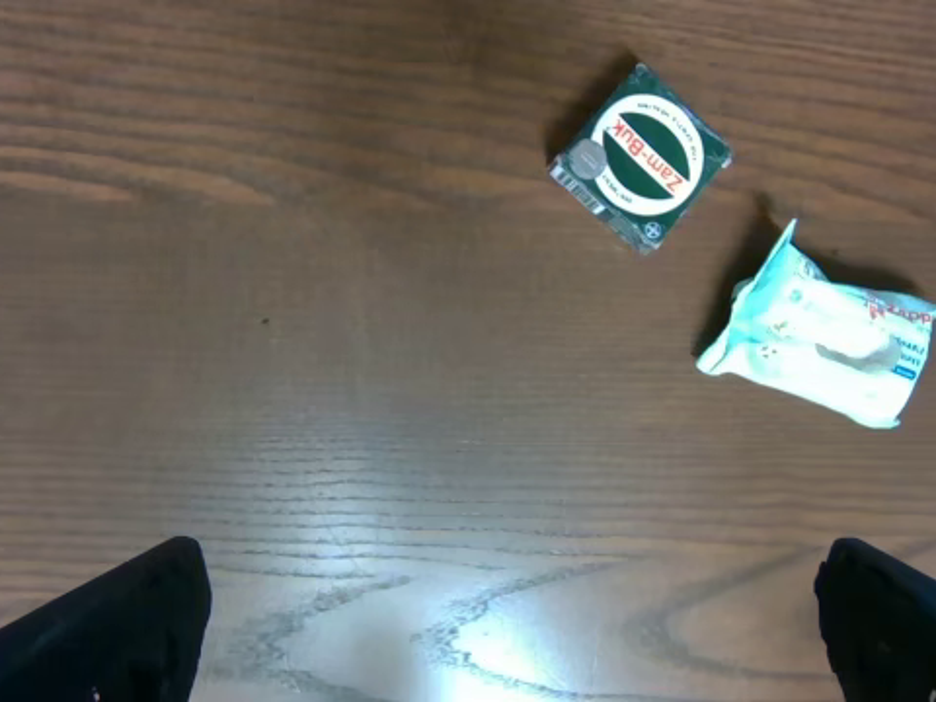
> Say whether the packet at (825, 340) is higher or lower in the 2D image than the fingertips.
Higher.
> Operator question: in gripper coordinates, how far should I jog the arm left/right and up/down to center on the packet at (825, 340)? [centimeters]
Right: 15.5 cm, down: 5.7 cm.
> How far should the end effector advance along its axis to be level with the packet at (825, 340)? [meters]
0.208 m.
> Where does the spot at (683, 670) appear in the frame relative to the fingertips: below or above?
Below.
